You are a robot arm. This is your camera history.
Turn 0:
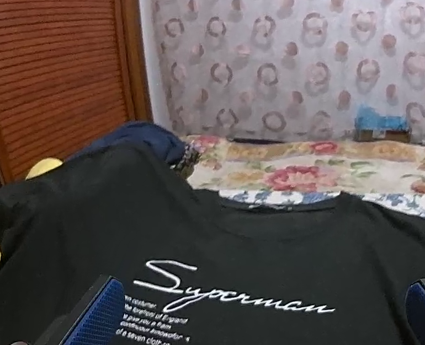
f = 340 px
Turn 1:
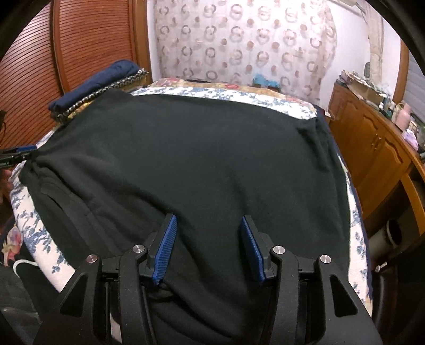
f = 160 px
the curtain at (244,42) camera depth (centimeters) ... 142.2
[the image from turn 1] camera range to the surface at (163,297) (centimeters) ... 8.4
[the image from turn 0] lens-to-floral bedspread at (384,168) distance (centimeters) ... 117.0
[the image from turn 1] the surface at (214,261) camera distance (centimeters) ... 10.0
